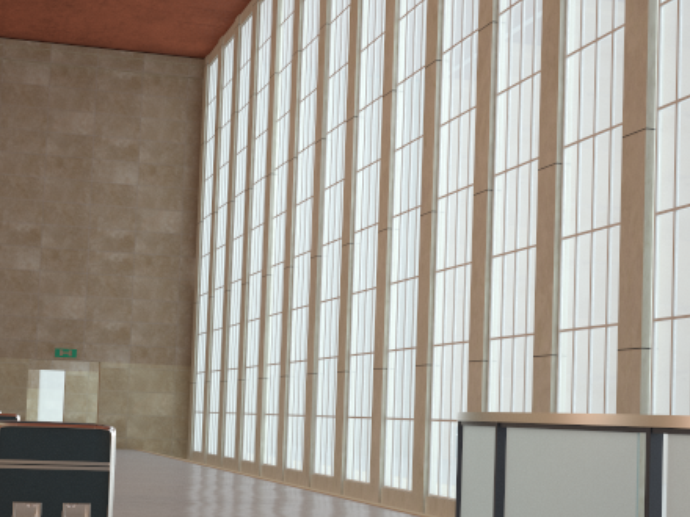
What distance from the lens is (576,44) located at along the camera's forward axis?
25.3 meters

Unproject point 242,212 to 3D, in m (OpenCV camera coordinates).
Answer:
(-3.90, -1.74, 52.64)

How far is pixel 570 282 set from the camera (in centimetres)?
2483

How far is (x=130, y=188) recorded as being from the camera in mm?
60461

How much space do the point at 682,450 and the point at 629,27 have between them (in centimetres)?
1520

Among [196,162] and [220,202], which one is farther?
[196,162]

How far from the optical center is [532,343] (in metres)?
26.2

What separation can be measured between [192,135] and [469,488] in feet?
164

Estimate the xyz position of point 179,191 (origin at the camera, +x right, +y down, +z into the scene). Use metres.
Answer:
(-7.28, -2.91, 61.06)

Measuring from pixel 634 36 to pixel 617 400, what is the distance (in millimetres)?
5924

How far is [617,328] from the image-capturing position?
22989mm

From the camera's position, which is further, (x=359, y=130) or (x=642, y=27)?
(x=359, y=130)

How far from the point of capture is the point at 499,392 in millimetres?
27483

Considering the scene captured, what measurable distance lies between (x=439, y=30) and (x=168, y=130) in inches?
1207

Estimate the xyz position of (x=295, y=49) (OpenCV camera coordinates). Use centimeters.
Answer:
(-161, -678, 4541)

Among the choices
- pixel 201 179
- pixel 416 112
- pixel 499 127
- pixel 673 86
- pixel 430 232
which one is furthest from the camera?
pixel 201 179

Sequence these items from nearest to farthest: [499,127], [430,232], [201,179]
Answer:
[499,127] → [430,232] → [201,179]

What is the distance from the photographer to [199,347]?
59.4 meters

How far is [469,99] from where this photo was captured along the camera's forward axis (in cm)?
3020

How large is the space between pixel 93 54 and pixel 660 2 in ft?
136

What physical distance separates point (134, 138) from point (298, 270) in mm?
19602

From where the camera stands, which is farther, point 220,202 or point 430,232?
point 220,202

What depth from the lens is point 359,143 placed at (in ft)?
125
